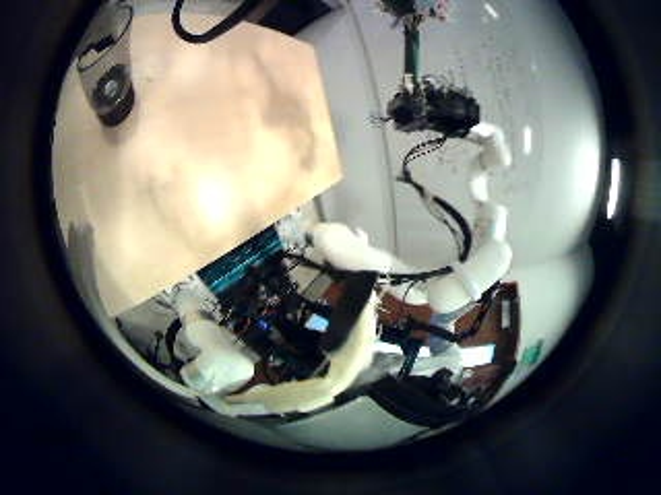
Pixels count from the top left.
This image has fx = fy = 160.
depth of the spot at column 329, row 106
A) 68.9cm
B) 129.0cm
B)

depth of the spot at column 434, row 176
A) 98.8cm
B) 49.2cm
A)

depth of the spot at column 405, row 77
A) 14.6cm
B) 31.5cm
B)

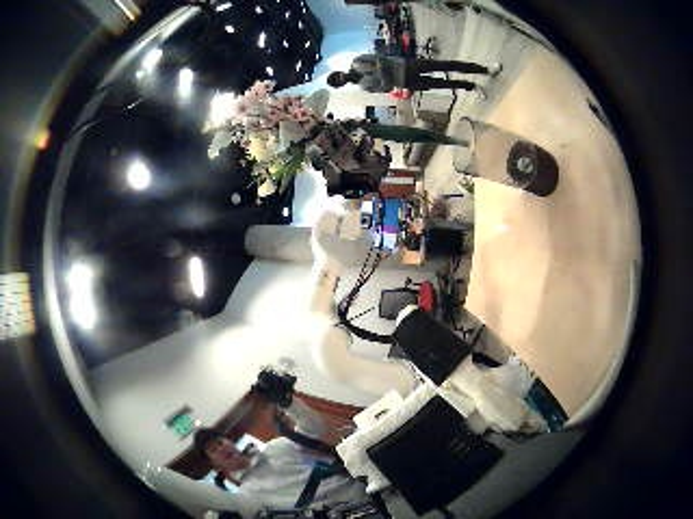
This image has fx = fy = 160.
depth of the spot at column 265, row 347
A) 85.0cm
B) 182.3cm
B)

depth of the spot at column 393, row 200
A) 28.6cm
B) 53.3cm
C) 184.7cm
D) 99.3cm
C)

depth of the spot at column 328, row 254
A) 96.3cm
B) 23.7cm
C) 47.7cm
C)

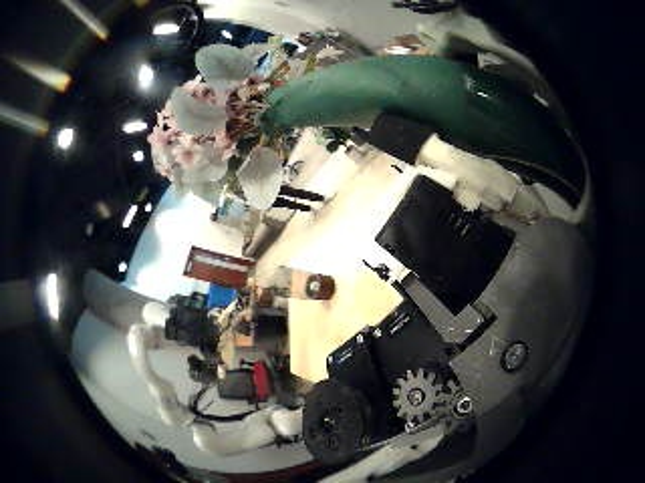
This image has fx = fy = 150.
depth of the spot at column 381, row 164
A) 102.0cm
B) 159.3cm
B)

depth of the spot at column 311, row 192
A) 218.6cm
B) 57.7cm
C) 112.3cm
A)

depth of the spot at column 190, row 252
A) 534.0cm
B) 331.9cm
B)

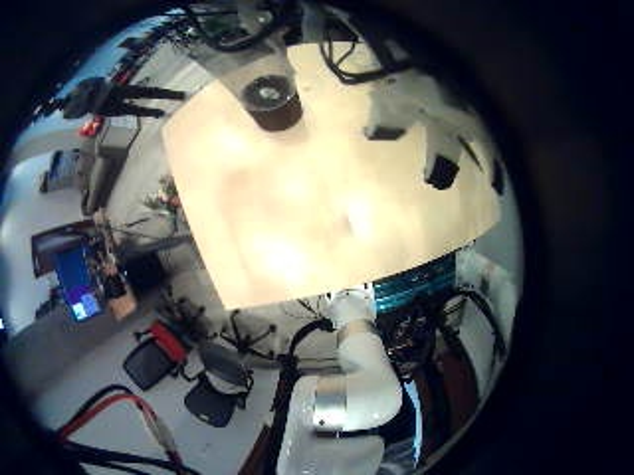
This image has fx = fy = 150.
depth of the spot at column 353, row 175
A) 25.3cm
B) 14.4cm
A)

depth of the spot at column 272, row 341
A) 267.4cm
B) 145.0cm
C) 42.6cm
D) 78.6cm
B)

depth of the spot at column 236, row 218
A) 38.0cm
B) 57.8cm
A)

